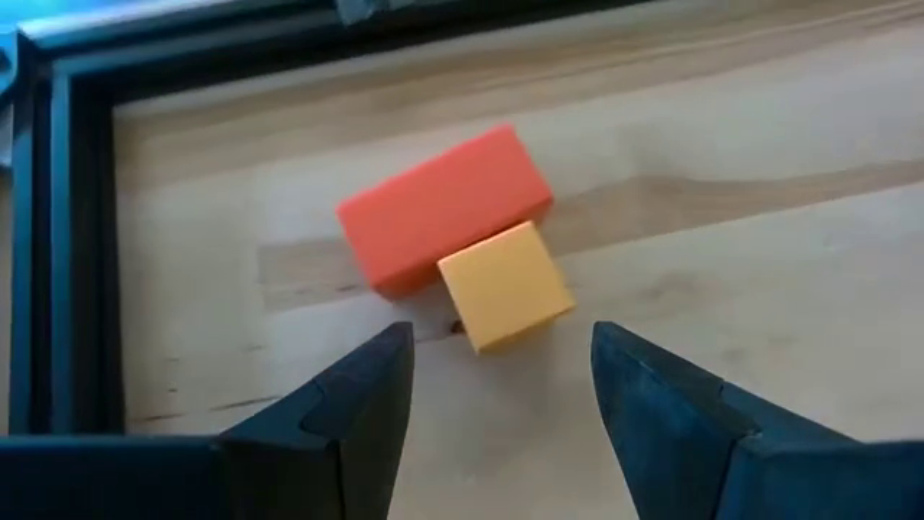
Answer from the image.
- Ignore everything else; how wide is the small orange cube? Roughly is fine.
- 3 cm
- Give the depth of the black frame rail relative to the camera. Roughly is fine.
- 16 cm
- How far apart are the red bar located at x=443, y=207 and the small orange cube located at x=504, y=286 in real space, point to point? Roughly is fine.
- 3 cm
